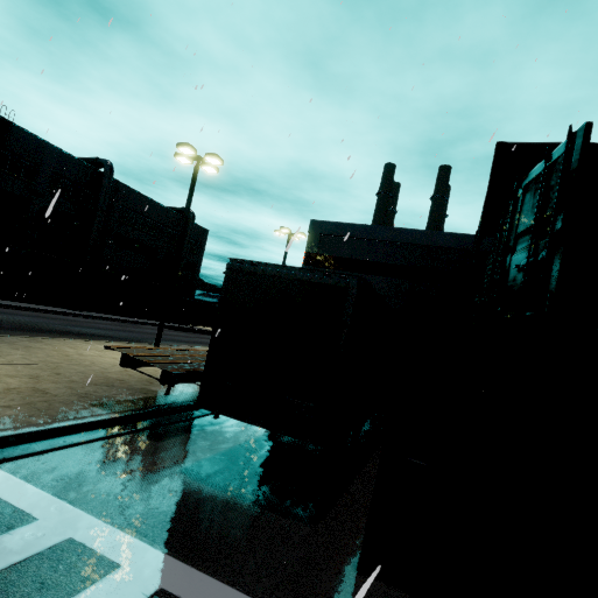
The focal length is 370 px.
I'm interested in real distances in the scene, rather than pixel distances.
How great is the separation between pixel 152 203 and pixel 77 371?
132 ft

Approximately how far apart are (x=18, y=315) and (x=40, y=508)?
27387mm

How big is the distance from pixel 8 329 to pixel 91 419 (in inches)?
623

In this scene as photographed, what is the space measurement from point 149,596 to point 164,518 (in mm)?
1534

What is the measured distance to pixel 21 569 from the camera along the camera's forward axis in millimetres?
3808

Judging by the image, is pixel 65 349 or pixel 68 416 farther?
pixel 65 349

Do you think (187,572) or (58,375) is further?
(58,375)

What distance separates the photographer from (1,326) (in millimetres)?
19974

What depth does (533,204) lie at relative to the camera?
3992mm

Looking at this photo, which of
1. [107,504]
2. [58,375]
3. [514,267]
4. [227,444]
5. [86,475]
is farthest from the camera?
[58,375]

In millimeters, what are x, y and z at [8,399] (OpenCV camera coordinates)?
(-6278, 2198, 8204)

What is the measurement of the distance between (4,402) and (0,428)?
1634 millimetres

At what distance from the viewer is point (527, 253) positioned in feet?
12.2

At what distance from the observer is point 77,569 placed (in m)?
3.94

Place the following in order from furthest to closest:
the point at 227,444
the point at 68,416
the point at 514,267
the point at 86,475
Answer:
the point at 227,444
the point at 68,416
the point at 86,475
the point at 514,267

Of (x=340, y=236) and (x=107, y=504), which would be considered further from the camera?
(x=340, y=236)

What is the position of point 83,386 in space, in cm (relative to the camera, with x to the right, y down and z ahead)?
(-597, 246, 1046)

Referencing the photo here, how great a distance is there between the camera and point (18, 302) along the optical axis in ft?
114

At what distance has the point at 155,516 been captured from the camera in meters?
5.22

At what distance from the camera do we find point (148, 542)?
4604 millimetres

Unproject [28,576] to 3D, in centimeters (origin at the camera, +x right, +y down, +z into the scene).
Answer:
(-273, 282, 373)

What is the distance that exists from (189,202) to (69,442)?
13.3 m

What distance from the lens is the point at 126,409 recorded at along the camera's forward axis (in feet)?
29.8
